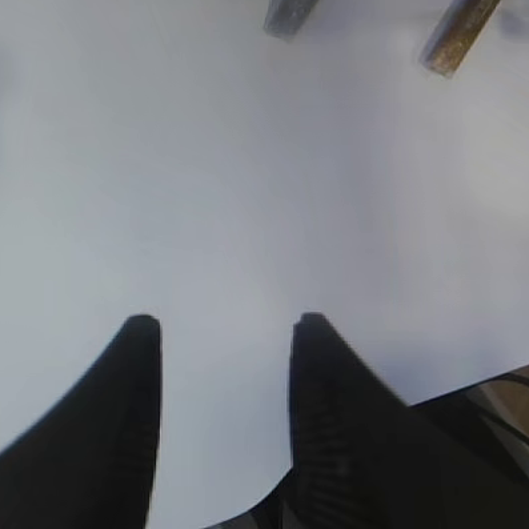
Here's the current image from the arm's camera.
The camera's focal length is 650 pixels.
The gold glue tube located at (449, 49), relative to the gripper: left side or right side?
Right
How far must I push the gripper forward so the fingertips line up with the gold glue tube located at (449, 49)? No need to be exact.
9 inches
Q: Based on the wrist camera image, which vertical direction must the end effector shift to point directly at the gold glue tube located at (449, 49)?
Up
